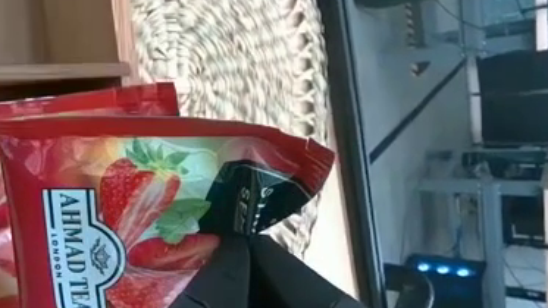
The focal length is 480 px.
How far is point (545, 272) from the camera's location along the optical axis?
320.5 cm

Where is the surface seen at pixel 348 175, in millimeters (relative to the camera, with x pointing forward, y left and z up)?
(435, -64, -19)

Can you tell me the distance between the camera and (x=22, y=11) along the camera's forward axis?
0.160 metres

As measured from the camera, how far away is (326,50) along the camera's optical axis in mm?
400

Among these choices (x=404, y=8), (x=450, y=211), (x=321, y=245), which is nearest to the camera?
(x=321, y=245)

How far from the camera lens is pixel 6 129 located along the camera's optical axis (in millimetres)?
94

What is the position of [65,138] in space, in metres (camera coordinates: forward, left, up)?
(0.096, 0.044, 0.003)

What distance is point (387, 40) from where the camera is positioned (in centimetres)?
308.8

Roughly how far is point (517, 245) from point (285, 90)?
132.88 inches

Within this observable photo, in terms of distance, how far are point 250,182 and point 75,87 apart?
7.4cm

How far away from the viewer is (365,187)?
43.9 centimetres

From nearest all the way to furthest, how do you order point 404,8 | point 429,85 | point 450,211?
point 404,8, point 450,211, point 429,85

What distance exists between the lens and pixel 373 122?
2918 millimetres

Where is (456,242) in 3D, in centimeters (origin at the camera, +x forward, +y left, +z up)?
(357.4, -126.6, -63.1)

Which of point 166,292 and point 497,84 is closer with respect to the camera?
point 166,292

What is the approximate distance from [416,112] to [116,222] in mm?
3720

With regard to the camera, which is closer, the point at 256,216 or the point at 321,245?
the point at 256,216

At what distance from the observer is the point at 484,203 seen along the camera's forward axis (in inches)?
125.35

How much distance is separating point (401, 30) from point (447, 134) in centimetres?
129.5

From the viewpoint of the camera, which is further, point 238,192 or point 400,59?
point 400,59

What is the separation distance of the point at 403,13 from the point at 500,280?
5.925 ft

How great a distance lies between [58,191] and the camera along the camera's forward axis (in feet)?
0.319

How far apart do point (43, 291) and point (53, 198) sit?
0.85 inches
